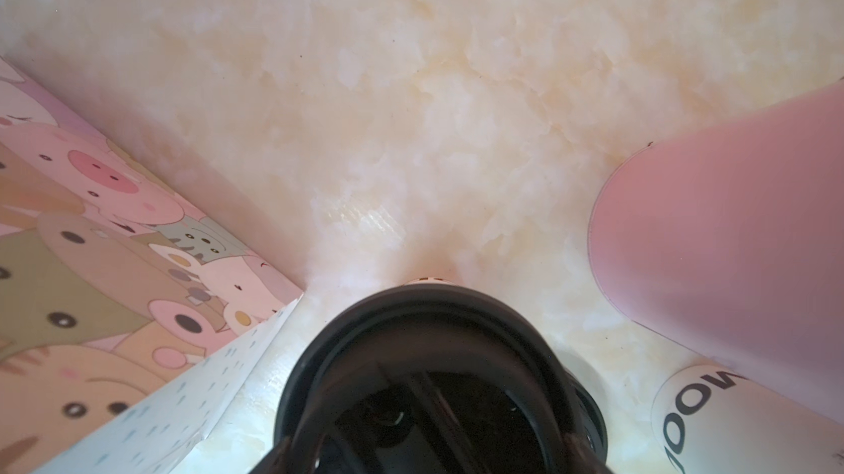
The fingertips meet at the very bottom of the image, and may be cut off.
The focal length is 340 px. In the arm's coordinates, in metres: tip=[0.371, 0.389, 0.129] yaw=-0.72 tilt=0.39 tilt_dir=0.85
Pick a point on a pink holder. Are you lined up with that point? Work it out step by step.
Pink holder: at (750, 225)
Spot straight below the gripper: (424, 453)
Error right in the image ≈ 0.098 m
Error up in the image ≈ 0.059 m
Image right, in the arm's axes = (cos(yaw), sin(yaw)) = (cos(-0.72), sin(-0.72)) = (0.752, -0.659)
Image up, in the arm's axes = (-sin(yaw), cos(yaw)) = (0.659, 0.752)
Move = error right × image right + error up × image up = 0.098 × (0.752, -0.659) + 0.059 × (0.659, 0.752) = (0.113, -0.020) m
Goal = tip + move = (0.371, 0.389) + (0.113, -0.020) = (0.484, 0.369) m
Length of the move = √(0.113² + (-0.020)²) = 0.115 m
Lined up (within 0.02 m)? 0.115 ≥ 0.02, so no
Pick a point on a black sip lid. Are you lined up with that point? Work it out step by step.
Black sip lid: at (426, 392)
Spot straight below the gripper: (424, 453)
Error right in the image ≈ 0.001 m
Error up in the image ≈ 0.022 m
Image right, in the arm's axes = (cos(yaw), sin(yaw)) = (cos(-0.72), sin(-0.72)) = (0.752, -0.659)
Image up, in the arm's axes = (-sin(yaw), cos(yaw)) = (0.659, 0.752)
Move = error right × image right + error up × image up = 0.001 × (0.752, -0.659) + 0.022 × (0.659, 0.752) = (0.015, 0.016) m
Goal = tip + move = (0.371, 0.389) + (0.015, 0.016) = (0.386, 0.405) m
Length of the move = √(0.015² + 0.016²) = 0.022 m
Lined up (within 0.02 m)? 0.022 ≥ 0.02, so no
